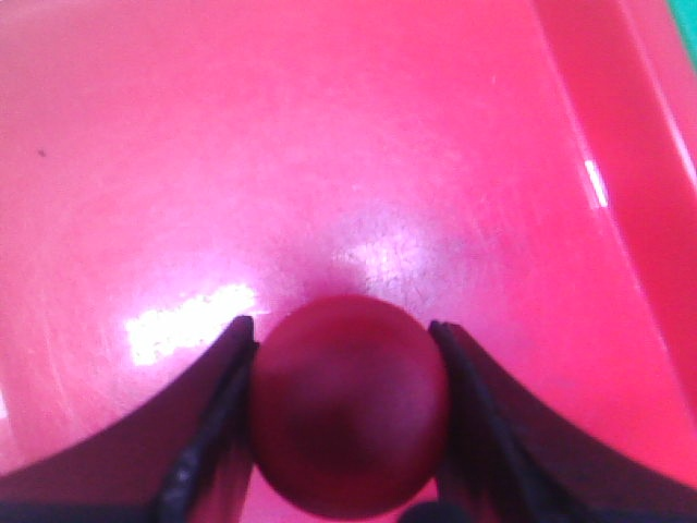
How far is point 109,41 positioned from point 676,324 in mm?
213

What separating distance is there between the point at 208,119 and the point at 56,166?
52mm

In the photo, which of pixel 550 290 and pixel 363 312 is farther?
pixel 550 290

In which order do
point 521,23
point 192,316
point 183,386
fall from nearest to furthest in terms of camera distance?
point 183,386 < point 192,316 < point 521,23

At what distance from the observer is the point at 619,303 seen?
7.23 inches

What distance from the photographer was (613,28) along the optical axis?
0.562 feet

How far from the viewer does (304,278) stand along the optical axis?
0.179m

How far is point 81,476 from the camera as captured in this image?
6.2 centimetres

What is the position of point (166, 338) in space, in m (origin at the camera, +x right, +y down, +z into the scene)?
(-0.059, 0.033, 0.174)

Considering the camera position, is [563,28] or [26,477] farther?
[563,28]

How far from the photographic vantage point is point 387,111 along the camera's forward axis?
18.8cm

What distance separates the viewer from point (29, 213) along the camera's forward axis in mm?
176

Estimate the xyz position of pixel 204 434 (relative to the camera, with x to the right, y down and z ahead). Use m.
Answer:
(-0.020, 0.027, 0.074)

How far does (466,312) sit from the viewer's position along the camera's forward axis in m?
0.180

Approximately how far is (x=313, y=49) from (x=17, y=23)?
10.1cm

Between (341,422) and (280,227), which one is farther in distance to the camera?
(280,227)

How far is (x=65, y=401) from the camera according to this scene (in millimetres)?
170

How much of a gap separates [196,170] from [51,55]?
0.064 m

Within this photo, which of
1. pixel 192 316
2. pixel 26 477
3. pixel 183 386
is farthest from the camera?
pixel 192 316

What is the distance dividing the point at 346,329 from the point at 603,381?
12.2cm

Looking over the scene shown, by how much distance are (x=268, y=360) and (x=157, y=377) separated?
0.291 ft

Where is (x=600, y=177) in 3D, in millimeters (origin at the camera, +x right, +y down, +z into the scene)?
(88, -21, 188)

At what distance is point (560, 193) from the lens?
188 millimetres
